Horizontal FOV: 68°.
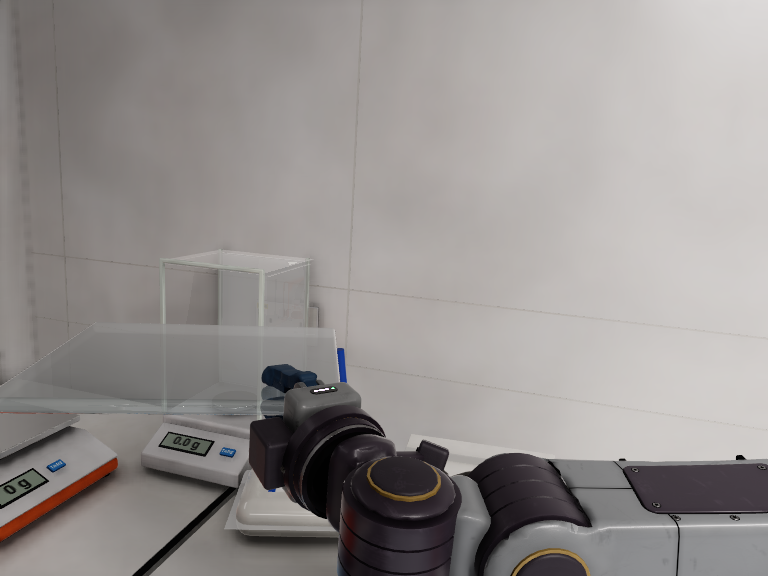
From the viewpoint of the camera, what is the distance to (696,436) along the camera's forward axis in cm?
101.8

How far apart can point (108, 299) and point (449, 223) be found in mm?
829

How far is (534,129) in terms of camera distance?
1.012 metres

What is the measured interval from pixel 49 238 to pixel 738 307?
146.1cm

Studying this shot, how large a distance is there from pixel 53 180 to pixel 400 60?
0.864 metres

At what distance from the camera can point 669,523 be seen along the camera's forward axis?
275mm

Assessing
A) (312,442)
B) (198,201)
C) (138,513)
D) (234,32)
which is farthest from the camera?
(198,201)

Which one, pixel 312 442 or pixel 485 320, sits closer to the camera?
pixel 312 442

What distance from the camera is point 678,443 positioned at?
1029mm

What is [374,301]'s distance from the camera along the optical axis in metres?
1.153

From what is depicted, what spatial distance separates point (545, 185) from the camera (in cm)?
102.2

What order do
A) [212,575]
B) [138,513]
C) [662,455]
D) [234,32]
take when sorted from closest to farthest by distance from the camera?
[212,575], [138,513], [662,455], [234,32]

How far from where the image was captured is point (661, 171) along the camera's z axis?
0.965 metres

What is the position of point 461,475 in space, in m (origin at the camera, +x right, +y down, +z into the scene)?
(0.043, 0.104, 0.318)

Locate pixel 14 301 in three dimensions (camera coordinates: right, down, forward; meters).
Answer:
(-0.910, 0.033, 1.410)

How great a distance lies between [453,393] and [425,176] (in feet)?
1.404

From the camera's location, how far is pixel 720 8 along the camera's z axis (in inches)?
35.56

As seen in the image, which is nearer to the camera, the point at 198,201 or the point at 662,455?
the point at 662,455

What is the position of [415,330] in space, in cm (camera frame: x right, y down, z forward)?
(6.3, 8.5, 113.8)

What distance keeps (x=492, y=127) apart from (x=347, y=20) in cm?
34.3

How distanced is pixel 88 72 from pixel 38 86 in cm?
14.5

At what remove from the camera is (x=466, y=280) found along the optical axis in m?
1.092

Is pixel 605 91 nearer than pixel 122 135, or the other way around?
pixel 605 91
